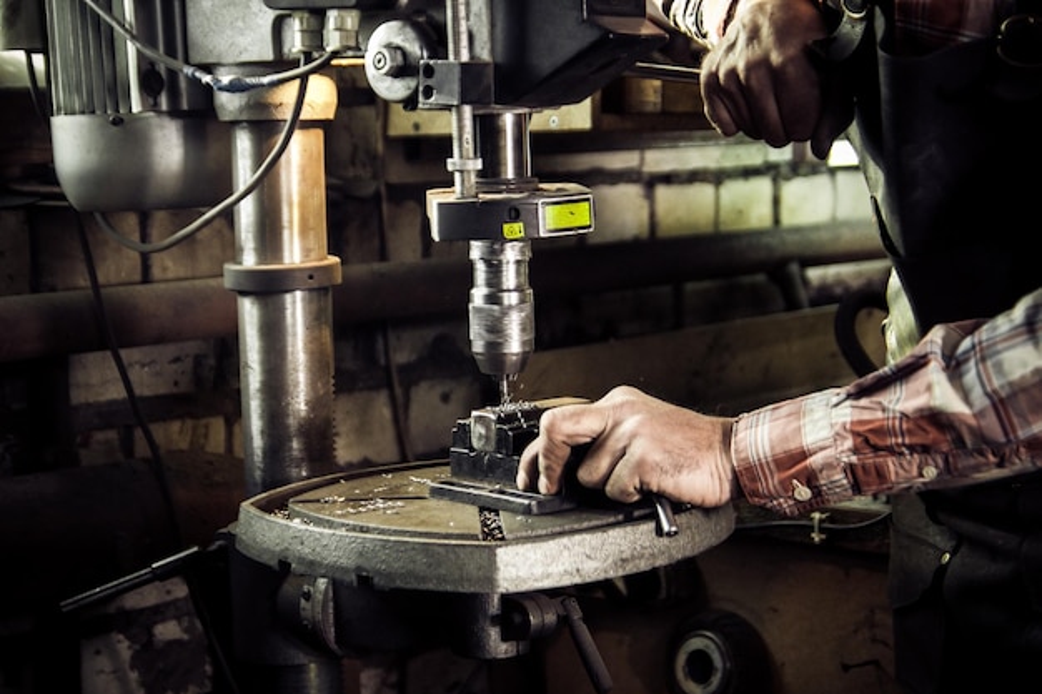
- z offset the point at (4, 162) from the shirt cuff seen at (791, 455): 48 centimeters
- z offset the point at (197, 135) from the drill chuck seen at (501, 307): 24 centimeters
- the point at (180, 178) depth: 168 centimeters
- distance from camera to the point at (886, 170): 151 centimeters
